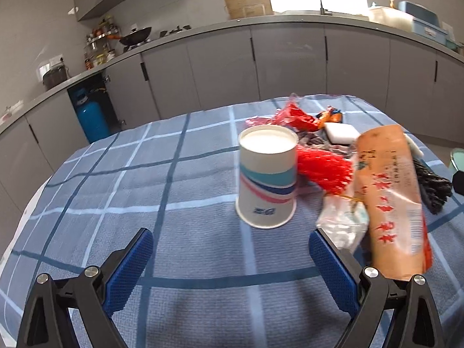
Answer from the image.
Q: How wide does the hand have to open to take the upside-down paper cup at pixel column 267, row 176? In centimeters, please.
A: The span of the upside-down paper cup at pixel column 267, row 176 from edge to edge is 5.4 cm.
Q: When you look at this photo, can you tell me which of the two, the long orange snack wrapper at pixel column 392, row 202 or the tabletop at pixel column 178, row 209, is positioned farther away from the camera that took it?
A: Measured from the camera, the farther of the long orange snack wrapper at pixel column 392, row 202 and the tabletop at pixel column 178, row 209 is the tabletop.
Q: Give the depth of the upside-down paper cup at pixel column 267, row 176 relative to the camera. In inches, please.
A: The estimated depth of the upside-down paper cup at pixel column 267, row 176 from the camera is 6.6 in.
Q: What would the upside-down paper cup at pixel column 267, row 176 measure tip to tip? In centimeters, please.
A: The estimated length of the upside-down paper cup at pixel column 267, row 176 is 10.5 cm.
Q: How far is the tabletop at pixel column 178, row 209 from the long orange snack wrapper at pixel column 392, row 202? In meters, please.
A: Measured point to point, the tabletop at pixel column 178, row 209 and the long orange snack wrapper at pixel column 392, row 202 are 0.238 m apart.
